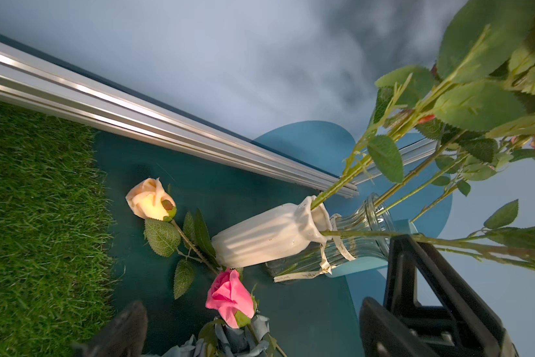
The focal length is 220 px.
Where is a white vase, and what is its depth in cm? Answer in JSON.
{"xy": [272, 235], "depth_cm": 25.3}
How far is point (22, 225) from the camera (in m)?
0.187
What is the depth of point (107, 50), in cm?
20.3
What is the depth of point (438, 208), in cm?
54.1
